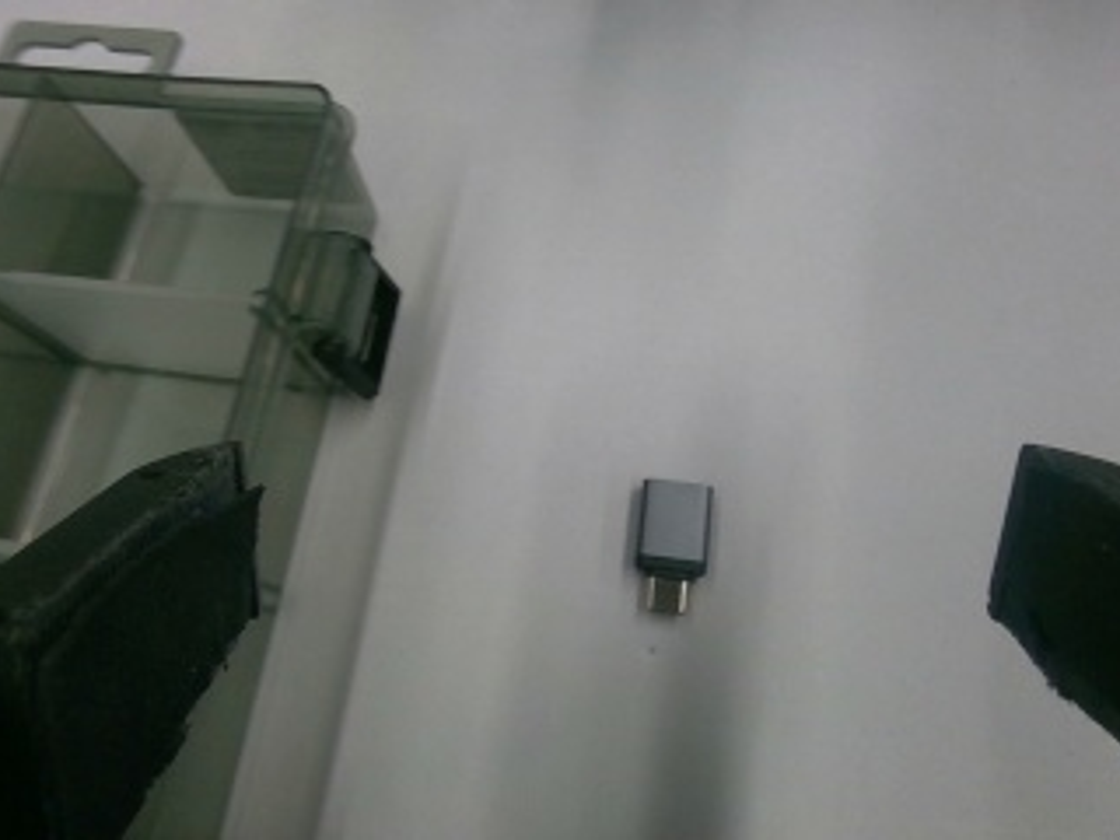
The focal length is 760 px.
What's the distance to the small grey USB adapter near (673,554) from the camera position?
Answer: 152 mm
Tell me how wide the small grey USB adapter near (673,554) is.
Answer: 14 mm
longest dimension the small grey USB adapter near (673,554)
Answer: 27 mm
